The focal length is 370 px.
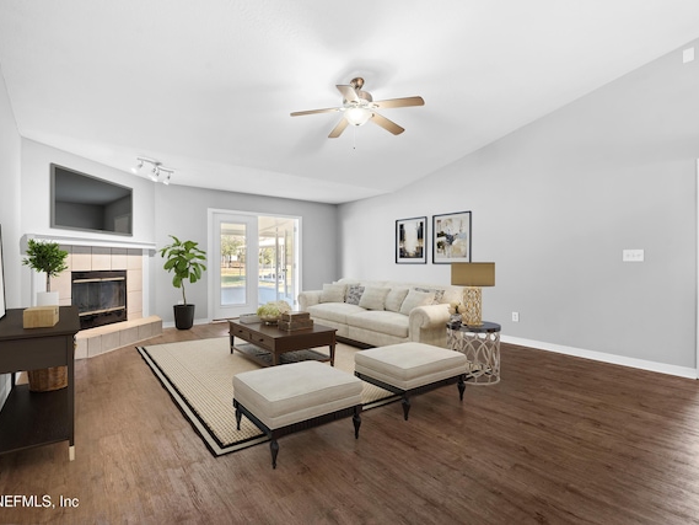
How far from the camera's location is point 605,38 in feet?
12.0

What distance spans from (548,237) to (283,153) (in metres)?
3.73

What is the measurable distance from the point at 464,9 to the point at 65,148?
475 centimetres

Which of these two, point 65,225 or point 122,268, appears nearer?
point 65,225

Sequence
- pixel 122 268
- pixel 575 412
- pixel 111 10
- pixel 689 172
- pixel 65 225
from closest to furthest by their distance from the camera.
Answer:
pixel 111 10 → pixel 575 412 → pixel 689 172 → pixel 65 225 → pixel 122 268

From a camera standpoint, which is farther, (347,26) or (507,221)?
(507,221)

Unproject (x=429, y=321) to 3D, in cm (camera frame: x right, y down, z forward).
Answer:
(87, 65, 408)

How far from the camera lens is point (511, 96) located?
14.4ft

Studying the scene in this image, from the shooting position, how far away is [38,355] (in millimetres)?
1974

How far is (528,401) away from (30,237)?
18.1 ft

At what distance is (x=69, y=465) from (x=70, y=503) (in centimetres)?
41

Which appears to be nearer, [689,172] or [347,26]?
[347,26]

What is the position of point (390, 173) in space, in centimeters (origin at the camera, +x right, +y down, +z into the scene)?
(68, -149, 624)

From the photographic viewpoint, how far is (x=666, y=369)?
13.2ft

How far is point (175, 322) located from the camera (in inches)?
244

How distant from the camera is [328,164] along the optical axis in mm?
5590

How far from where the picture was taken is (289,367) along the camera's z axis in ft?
8.63

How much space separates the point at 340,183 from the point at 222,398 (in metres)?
4.29

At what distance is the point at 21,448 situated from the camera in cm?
193

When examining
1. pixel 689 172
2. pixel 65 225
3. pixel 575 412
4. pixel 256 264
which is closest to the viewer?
pixel 575 412

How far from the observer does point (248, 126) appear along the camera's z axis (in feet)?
14.0

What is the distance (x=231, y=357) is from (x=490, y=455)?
3057 millimetres

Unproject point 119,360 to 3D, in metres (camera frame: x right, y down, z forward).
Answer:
(-2.68, 1.14, 4.20)
